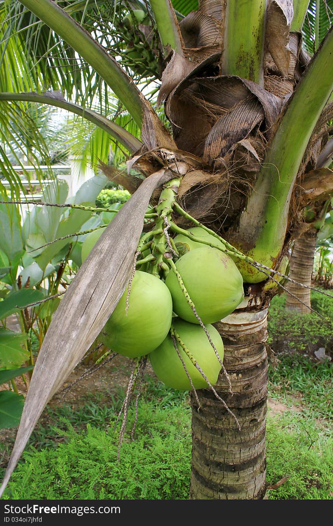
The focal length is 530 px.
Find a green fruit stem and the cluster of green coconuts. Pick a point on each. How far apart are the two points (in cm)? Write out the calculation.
Green fruit stem: pixel (226, 250), depth ≈ 133.5 cm
Cluster of green coconuts: pixel (176, 310), depth ≈ 133.2 cm
Difference across the image ≈ 19.6 cm
Depth difference = 133.5 − 133.2 = 0.3 cm
Total distance = √(difference across the image² + depth difference²) = √(19.6² + 0.3²) = 19.6 cm
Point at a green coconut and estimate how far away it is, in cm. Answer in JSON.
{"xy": [140, 318], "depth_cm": 120.8}
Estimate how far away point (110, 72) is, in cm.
179.4
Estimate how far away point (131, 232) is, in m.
1.17
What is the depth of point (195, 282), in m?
1.29
